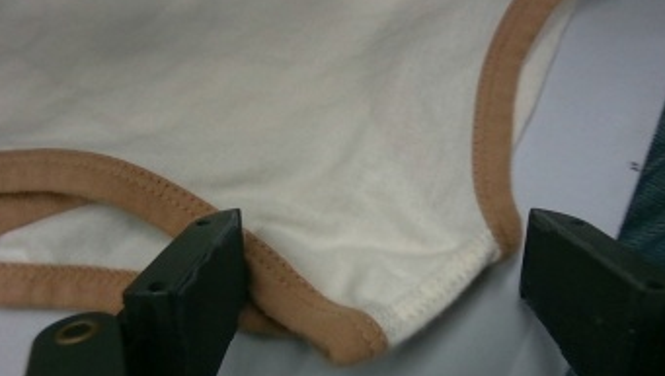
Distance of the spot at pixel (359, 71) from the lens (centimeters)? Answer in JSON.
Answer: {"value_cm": 13.9}
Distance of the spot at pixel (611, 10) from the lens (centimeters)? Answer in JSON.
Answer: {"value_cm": 15.4}
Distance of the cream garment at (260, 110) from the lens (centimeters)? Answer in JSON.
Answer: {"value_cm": 13.2}
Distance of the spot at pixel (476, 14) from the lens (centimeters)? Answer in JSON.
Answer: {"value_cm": 15.1}
